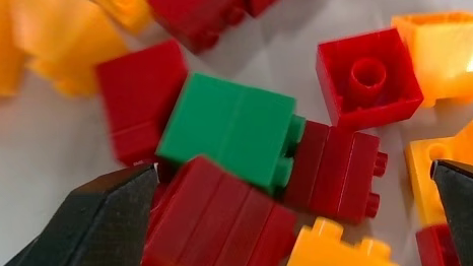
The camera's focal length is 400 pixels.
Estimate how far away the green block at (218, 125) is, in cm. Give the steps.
Actual span ≈ 4.2 cm
Endpoints: (172, 112), (293, 147)
Apparent span = sqrt((293 - 172)^2 + (147 - 112)^2) = 126 px
Depth = focal length * actual span / apparent span = 400 * 4.2 / 126 = 13.3 cm
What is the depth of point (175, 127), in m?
0.130
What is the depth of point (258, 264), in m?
0.115
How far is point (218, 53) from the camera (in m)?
0.170
